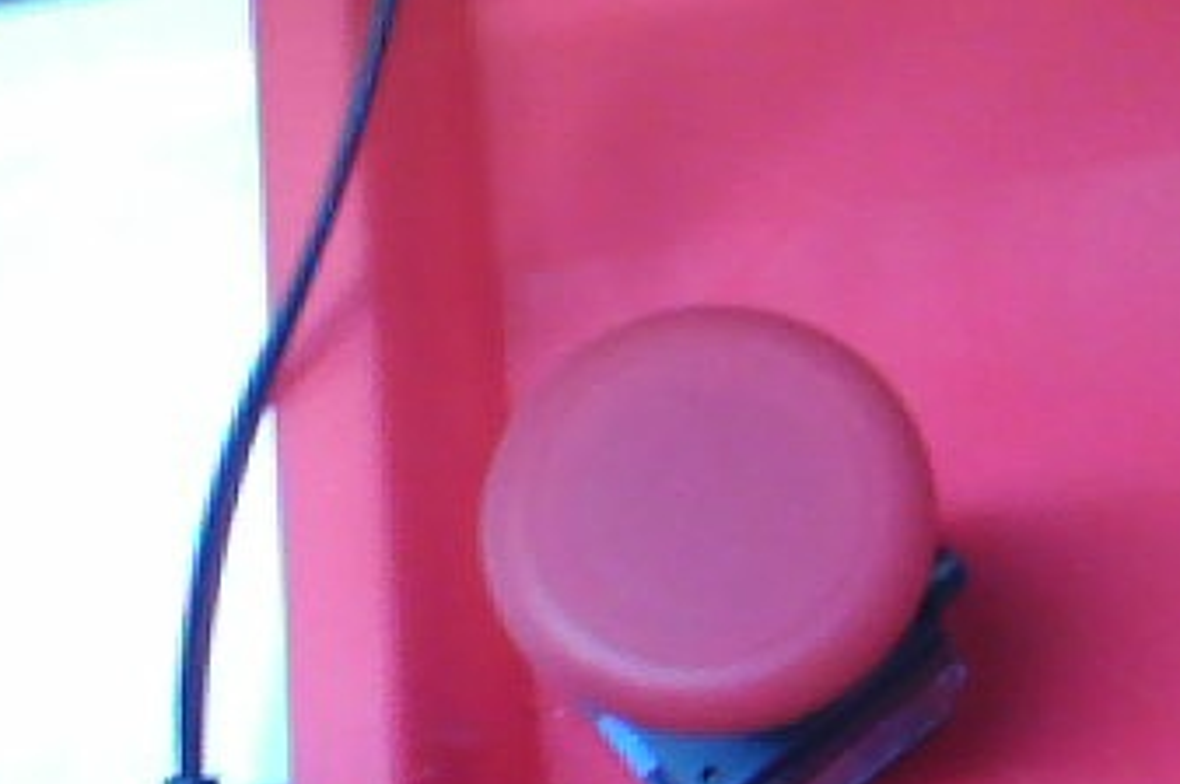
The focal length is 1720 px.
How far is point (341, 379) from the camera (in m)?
0.206
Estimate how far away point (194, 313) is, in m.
0.250
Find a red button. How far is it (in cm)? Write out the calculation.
Position in the image: (709, 526)
Endpoints: (484, 519), (933, 519)
Apparent span = 933 - 484 = 449 px
Physical span ≈ 3.8 cm
Distance = focal length · physical span / apparent span = 1720 · 3.8 / 449 = 14.6 cm
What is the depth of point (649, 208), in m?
0.240
